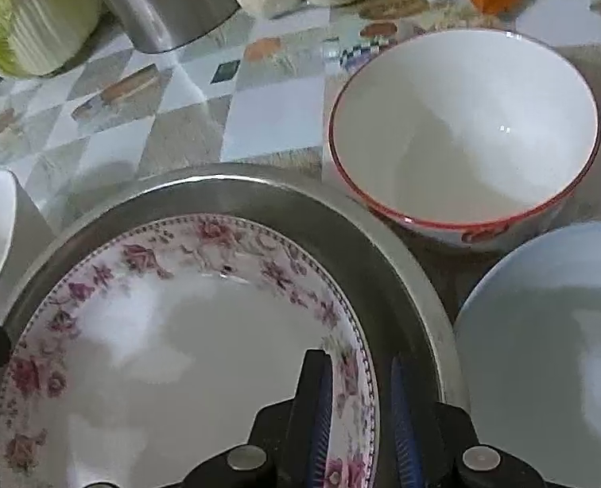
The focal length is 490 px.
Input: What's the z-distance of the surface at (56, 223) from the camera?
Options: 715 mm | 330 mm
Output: 330 mm
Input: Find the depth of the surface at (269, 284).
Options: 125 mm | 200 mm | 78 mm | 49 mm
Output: 200 mm
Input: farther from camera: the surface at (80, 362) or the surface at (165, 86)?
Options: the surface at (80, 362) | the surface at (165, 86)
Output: the surface at (165, 86)
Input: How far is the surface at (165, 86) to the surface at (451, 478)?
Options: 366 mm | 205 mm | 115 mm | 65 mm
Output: 366 mm
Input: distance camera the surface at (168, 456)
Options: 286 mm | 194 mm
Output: 194 mm
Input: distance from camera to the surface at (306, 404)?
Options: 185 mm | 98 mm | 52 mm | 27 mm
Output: 98 mm
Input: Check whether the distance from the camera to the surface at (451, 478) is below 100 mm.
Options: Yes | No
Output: Yes
